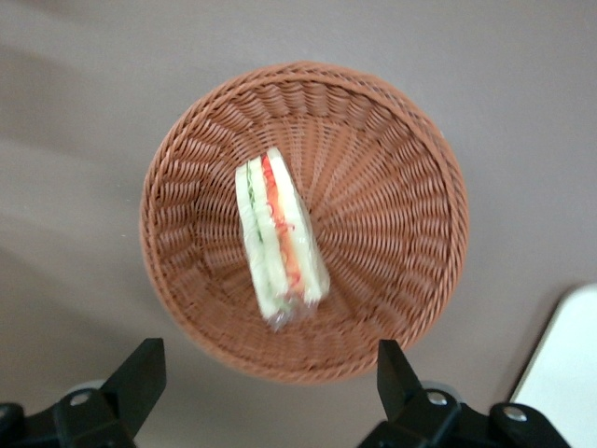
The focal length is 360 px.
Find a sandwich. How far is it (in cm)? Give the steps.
Location: (276, 239)
Edge pixels: (246, 247), (310, 226)
Apparent size = √((310 - 246)² + (247 - 226)²) = 67 px
True size ≈ 5.4 cm
Distance from the camera = focal length · true size / apparent size = 360 · 5.4 / 67 = 29.0 cm
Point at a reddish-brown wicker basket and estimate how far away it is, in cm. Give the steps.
Location: (392, 186)
Edge pixels: (164, 302), (444, 140)
Apparent size = √((444 - 164)² + (302 - 140)²) = 323 px
True size ≈ 29.1 cm
Distance from the camera = focal length · true size / apparent size = 360 · 29.1 / 323 = 32.4 cm
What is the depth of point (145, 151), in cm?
36.6
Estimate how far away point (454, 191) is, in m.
0.31
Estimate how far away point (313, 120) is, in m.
0.35
